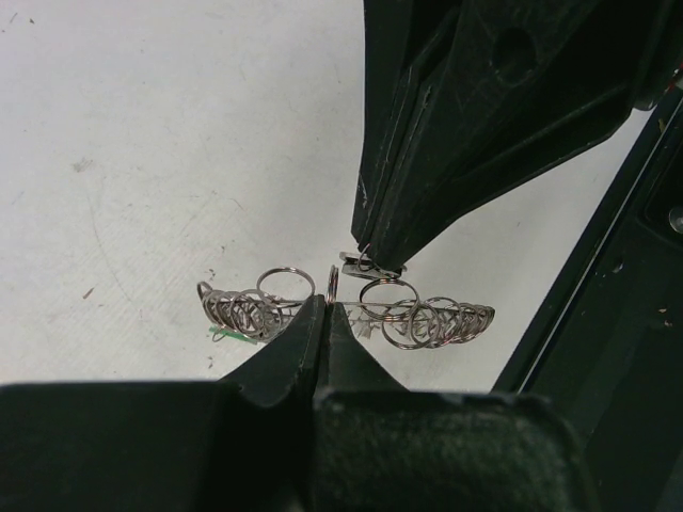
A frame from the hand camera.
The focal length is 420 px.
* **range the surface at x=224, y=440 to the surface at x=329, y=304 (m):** 0.098
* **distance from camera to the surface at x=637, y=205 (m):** 0.414
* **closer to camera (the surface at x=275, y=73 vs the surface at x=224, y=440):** surface at x=224, y=440
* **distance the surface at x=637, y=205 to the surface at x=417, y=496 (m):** 0.489
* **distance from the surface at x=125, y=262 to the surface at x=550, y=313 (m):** 0.397
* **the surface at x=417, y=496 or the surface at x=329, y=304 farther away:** surface at x=329, y=304
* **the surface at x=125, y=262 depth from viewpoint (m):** 0.387
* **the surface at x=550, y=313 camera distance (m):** 0.387
